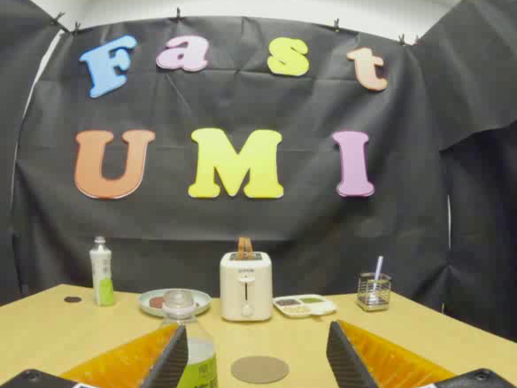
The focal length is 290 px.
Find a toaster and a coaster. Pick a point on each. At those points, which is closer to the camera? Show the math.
Toaster: at (244, 265), depth ≈ 62.8 cm
Coaster: at (257, 369), depth ≈ 38.7 cm
Comparison: 38.7 < 62.8
Closer: coaster
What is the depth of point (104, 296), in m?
0.631
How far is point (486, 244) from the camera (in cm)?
81.8
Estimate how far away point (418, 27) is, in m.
1.148
